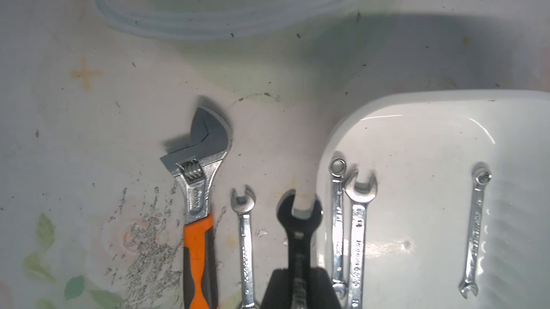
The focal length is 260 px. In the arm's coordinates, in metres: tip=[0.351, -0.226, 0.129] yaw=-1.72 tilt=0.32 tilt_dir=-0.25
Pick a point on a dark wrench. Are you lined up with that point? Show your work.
Dark wrench: pixel (298, 222)
Going straight down, the gripper lands at: (294, 168)
Offset right in the image ≈ -0.001 m
Offset up in the image ≈ 0.018 m (measured in the arm's xy plane; from this camera angle, the point appears below the landing spot)
Image right, in the arm's axes = (cos(yaw), sin(yaw)) = (cos(-1.72), sin(-1.72)) = (-0.149, -0.989)
Image up, in the arm's axes = (-sin(yaw), cos(yaw)) = (0.989, -0.149)
Move = offset right * image right + offset up * image up = -0.001 * (-0.149, -0.989) + 0.018 * (0.989, -0.149) = (0.018, -0.002) m
New position = tip + move = (0.351, -0.226) + (0.018, -0.002) = (0.369, -0.228) m
Length of the move = sqrt(0.018^2 + (-0.002)^2) = 0.018 m
Lined up (within 0.02 m)? 0.018 < 0.02, so yes
